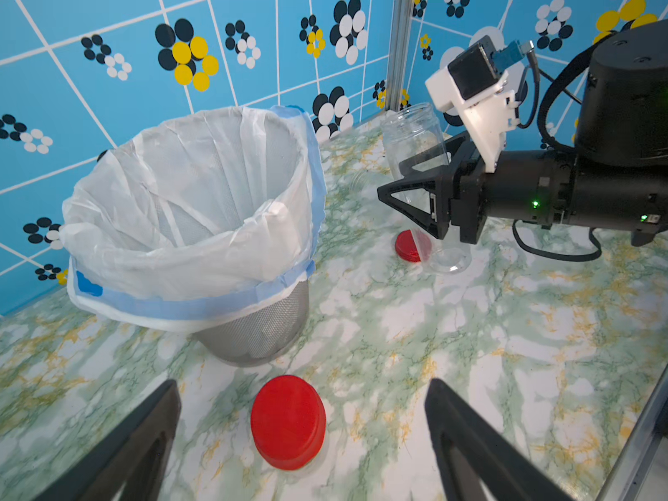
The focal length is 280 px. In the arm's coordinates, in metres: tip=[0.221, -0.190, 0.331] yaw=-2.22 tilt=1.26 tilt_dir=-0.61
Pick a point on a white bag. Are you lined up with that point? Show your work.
White bag: at (192, 218)
Spot straight below the gripper: (325, 492)
Error right in the picture ≈ -0.179 m
Error up in the picture ≈ 0.290 m
Picture right, in the arm's axes = (cos(yaw), sin(yaw)) = (cos(-2.22), sin(-2.22)) = (-0.605, -0.797)
Picture up, in the arm's axes = (-sin(yaw), cos(yaw)) = (0.797, -0.605)
Move = error right · picture right + error up · picture up = -0.179 · (-0.605, -0.797) + 0.290 · (0.797, -0.605) = (0.339, -0.033) m
New position = tip + move = (0.221, -0.190) + (0.339, -0.033) = (0.560, -0.223) m
Distance to move = √(0.339² + (-0.033)²) = 0.341 m
Lined up (within 0.02 m)? 0.341 ≥ 0.02, so no
